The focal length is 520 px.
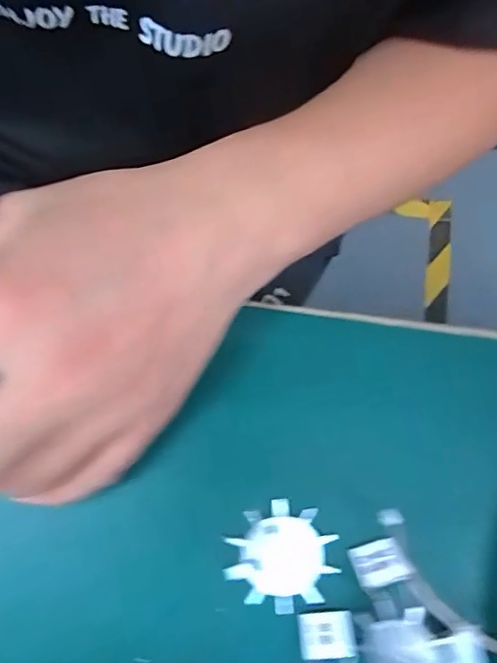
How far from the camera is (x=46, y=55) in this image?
0.276 m

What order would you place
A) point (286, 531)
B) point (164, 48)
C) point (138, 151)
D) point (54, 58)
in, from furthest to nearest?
point (138, 151), point (54, 58), point (164, 48), point (286, 531)

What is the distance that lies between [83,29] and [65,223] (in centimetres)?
14.4

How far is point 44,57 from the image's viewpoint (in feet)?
0.907

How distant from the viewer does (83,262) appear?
6.57 inches

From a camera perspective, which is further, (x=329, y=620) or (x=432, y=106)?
(x=432, y=106)

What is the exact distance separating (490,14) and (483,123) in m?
0.049

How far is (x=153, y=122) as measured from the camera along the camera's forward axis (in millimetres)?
296

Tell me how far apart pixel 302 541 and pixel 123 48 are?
0.251 meters

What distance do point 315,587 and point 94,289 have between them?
14.3cm

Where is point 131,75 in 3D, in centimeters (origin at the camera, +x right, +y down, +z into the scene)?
(-6.2, -13.6, 27.7)

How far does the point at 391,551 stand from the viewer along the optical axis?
206 millimetres

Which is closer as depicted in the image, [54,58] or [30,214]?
[30,214]

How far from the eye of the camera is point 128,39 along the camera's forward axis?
0.859 ft

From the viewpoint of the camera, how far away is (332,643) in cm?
19.8

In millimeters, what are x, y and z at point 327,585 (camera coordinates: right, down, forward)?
(31, 101, 208)

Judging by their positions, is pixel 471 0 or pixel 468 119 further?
pixel 468 119

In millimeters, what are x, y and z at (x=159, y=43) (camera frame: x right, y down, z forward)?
(-42, -138, 249)

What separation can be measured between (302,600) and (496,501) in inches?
3.69

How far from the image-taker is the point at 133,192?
7.28 inches

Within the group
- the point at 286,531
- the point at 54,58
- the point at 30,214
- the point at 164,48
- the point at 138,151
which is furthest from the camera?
the point at 138,151

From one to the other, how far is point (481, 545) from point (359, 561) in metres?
0.056

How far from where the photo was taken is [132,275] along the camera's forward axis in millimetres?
174
